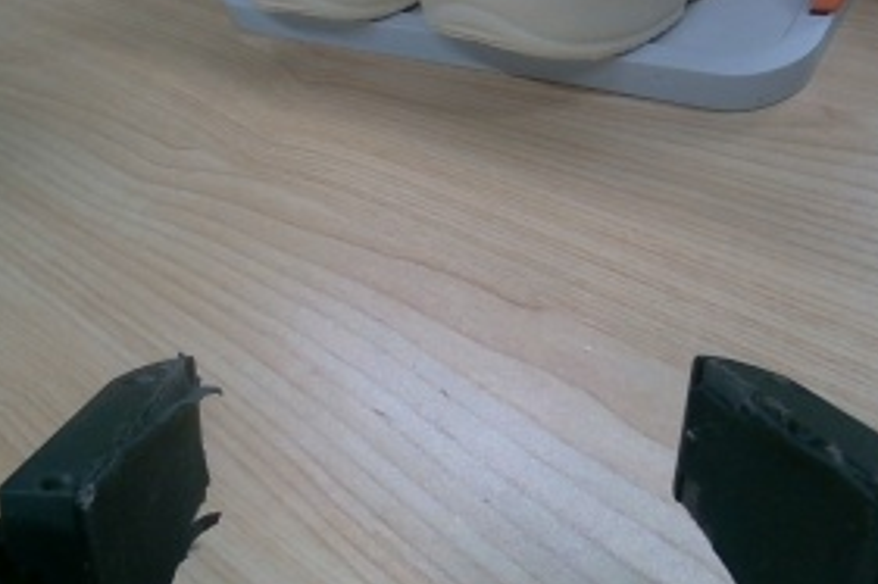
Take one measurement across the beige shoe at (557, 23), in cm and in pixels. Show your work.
Actual span ≈ 7.4 cm
Opposite edges: (429, 23), (673, 23)
Span in pixels = 673 - 429 = 244 px
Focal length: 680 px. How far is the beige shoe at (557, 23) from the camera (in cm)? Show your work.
Distance from the camera = focal length * actual span / span in pixels = 680 * 7.4 / 244 = 20.6 cm
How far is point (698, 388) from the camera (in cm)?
9.3
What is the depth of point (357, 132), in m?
0.241
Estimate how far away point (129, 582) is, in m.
0.074
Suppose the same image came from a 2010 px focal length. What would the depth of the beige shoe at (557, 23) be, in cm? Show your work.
Distance from the camera = focal length * actual span / span in pixels = 2010 * 7.4 / 244 = 61.0 cm
